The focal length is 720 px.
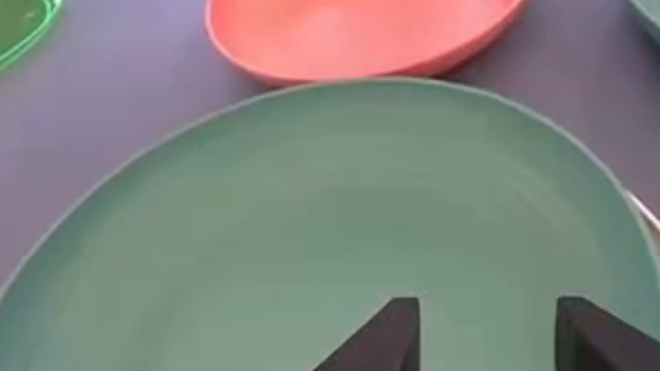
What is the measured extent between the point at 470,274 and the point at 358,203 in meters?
0.06

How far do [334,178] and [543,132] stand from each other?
0.10 metres

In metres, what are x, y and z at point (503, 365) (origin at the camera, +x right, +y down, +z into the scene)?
(0.063, 0.066, 0.256)

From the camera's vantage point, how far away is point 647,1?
36.9 cm

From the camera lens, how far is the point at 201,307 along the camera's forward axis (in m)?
0.30

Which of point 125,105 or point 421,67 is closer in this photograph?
point 421,67

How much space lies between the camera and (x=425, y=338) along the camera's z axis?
0.27 m

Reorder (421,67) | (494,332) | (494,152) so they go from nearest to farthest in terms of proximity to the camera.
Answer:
(494,332), (494,152), (421,67)

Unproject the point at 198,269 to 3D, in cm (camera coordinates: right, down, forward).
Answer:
(-5.5, 3.6, 31.6)

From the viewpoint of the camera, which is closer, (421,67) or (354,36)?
(421,67)

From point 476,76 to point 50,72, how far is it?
0.28m

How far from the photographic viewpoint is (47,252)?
0.30 meters

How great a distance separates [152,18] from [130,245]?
23.7cm

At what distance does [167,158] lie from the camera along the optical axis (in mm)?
327

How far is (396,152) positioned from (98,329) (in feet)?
0.47

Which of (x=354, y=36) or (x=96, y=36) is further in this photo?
(x=96, y=36)

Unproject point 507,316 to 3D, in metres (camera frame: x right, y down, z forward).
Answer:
(0.068, 0.050, 0.268)

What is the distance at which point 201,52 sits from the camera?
0.46 m

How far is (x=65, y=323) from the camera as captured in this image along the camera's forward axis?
11.60 inches

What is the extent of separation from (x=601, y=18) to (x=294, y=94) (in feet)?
0.59

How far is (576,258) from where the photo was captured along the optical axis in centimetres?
26.6

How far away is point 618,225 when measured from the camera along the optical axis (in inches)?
10.04

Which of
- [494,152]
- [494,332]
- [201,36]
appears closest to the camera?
[494,332]
